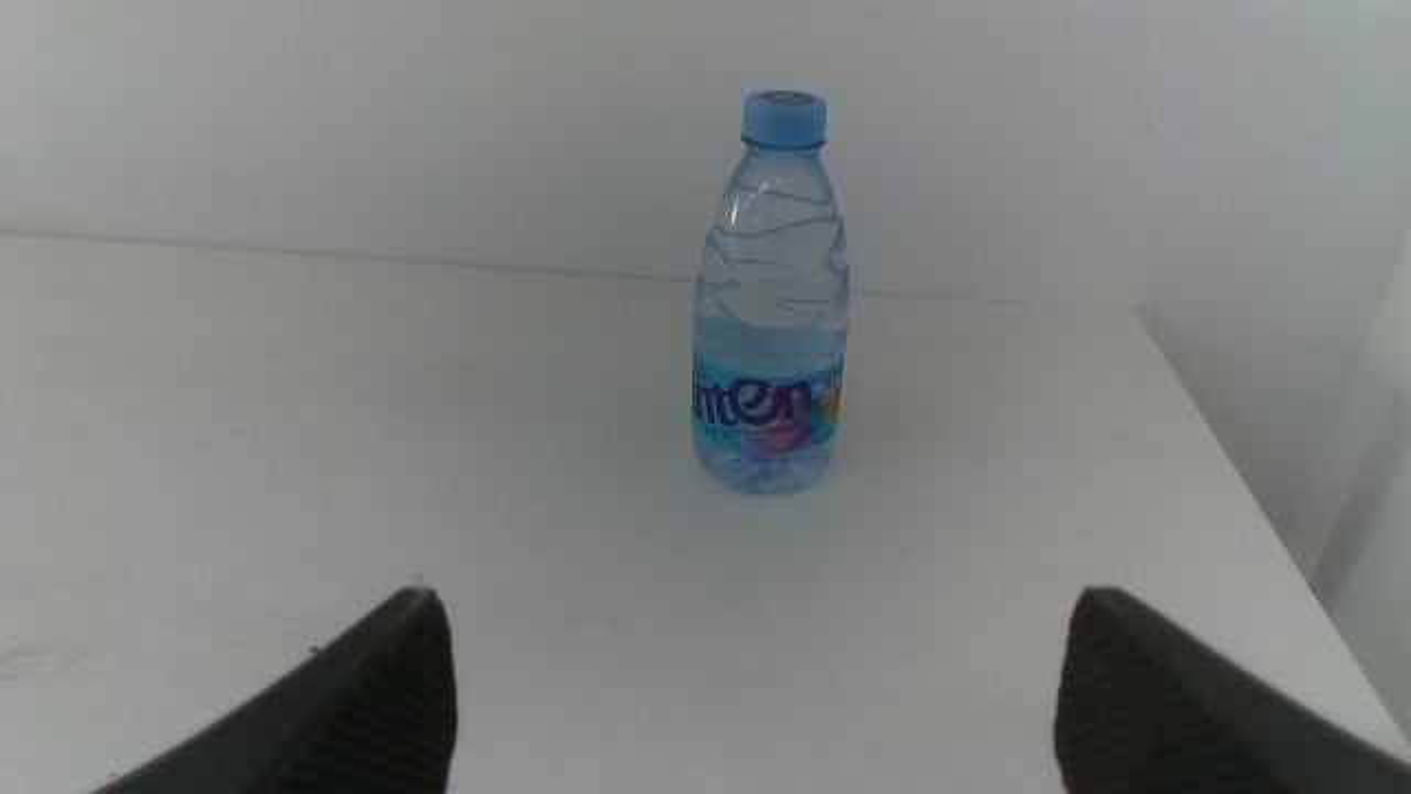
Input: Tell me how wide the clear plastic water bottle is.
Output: Edge to edge, the clear plastic water bottle spans 6.1 cm.
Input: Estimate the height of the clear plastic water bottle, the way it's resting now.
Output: In this pose, the height of the clear plastic water bottle is 16.2 cm.
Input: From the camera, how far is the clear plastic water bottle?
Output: The distance between the lens and the clear plastic water bottle is 39.2 cm.
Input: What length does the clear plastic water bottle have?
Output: The maximum extent of the clear plastic water bottle is roughly 16.6 cm.
